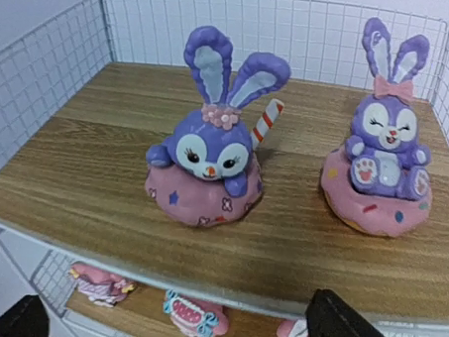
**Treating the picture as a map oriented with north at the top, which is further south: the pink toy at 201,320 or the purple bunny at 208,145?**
The pink toy.

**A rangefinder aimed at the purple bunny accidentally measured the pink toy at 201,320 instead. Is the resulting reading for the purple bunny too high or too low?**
Too high.

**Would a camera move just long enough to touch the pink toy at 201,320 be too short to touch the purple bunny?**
No.

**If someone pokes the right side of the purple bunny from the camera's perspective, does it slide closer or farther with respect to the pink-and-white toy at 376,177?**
Farther.

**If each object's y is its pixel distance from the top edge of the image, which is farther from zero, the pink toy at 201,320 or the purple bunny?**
The pink toy.

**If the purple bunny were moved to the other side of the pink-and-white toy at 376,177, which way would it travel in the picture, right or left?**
Right.

